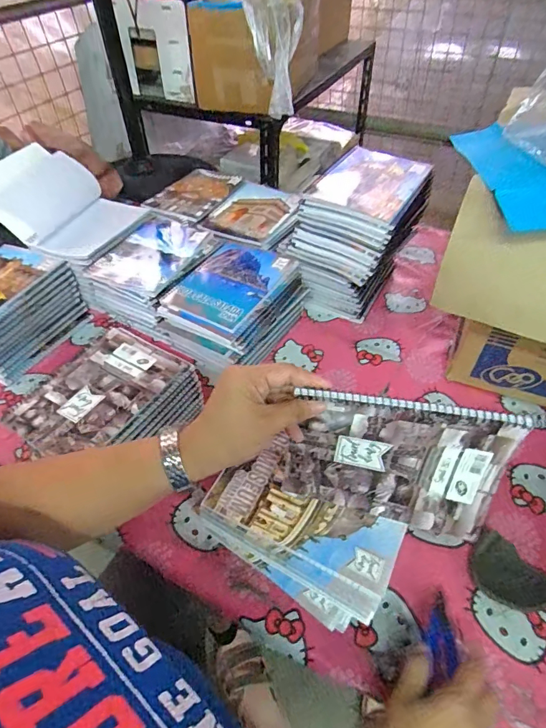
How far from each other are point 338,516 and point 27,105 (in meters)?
1.199

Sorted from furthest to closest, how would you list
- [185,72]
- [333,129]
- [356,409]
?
[333,129], [185,72], [356,409]

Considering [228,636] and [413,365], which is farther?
[228,636]

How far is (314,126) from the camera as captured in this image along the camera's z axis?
1.617 meters

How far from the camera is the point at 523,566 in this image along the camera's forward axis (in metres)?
0.487

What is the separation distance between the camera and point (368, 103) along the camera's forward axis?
171.1 cm

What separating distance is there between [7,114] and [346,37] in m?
1.181

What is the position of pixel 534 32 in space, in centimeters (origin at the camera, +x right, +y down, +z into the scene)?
(84.4, -107.1, 138.4)

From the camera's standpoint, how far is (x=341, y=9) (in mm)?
1445

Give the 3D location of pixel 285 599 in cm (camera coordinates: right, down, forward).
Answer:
(1.4, 27.0, 49.2)

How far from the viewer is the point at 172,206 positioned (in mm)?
896

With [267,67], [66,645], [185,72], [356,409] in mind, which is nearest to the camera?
[66,645]

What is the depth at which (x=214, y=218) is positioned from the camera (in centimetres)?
85.7

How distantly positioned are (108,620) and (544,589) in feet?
1.498

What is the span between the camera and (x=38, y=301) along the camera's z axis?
0.741 m

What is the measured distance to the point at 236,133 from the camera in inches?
62.28

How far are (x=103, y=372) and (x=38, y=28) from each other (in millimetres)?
1117

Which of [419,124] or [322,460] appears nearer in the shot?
[322,460]

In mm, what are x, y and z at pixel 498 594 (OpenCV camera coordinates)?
(254, 260, 483)

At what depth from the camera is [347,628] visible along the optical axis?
1.553 feet

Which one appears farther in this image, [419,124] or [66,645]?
[419,124]

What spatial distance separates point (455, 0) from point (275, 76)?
0.921 metres

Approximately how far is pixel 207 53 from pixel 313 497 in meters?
1.071
